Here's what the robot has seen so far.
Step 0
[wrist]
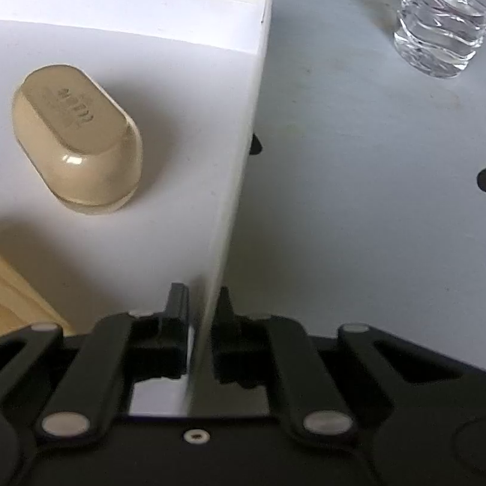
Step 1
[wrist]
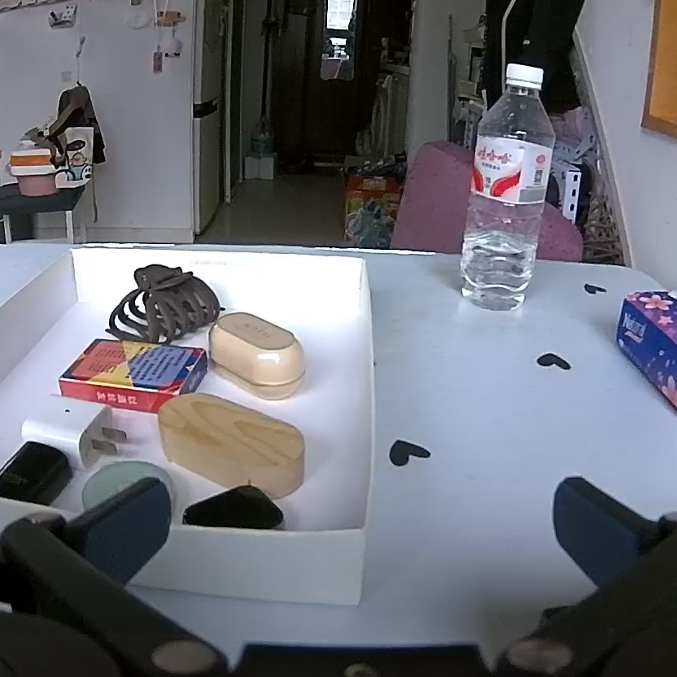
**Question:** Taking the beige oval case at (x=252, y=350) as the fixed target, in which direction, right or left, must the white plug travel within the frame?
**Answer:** right

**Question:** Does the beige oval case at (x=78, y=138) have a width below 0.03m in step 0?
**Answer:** no

